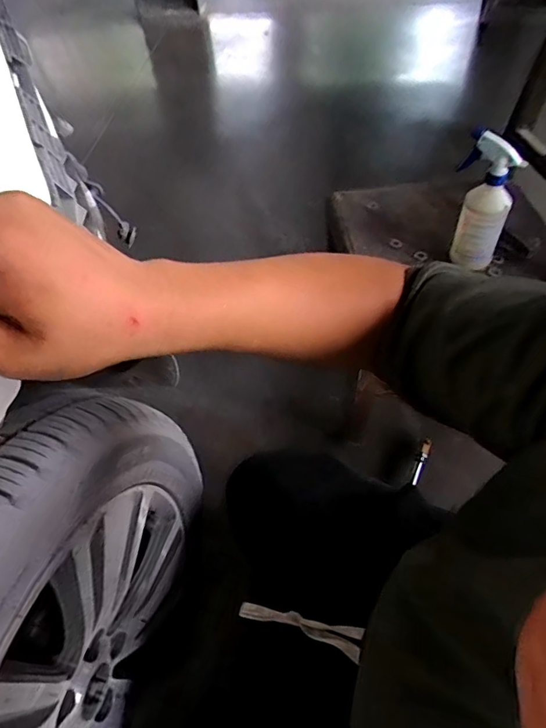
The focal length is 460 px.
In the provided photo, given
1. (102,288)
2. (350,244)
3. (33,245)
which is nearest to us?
(33,245)

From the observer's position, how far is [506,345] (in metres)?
0.273

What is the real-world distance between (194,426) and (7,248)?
885mm

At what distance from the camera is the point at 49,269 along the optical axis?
0.200 metres

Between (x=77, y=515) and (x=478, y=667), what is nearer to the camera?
(x=478, y=667)

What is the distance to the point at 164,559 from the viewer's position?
2.320 feet

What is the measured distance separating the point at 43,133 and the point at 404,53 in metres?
2.114

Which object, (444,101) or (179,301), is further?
(444,101)

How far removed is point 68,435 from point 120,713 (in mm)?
433

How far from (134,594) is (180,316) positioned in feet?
1.837

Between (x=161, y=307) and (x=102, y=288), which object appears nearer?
(x=102, y=288)

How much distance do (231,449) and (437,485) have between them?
20.19 inches

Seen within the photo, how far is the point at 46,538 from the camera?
1.335 ft

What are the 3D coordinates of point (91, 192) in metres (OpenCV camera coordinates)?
(-0.345, -0.326, 0.867)

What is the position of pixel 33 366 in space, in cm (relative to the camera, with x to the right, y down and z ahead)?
(-11.3, 0.1, 21.4)

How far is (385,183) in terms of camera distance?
6.003 feet

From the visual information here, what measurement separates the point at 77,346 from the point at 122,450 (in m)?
0.336

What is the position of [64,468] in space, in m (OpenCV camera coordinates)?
(-0.195, 0.098, 0.427)

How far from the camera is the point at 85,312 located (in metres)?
0.216

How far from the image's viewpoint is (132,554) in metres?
0.616

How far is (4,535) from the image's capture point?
0.364 m

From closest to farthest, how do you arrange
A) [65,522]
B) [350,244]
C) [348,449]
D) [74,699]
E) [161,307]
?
[161,307]
[65,522]
[74,699]
[350,244]
[348,449]

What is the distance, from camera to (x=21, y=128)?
0.398m
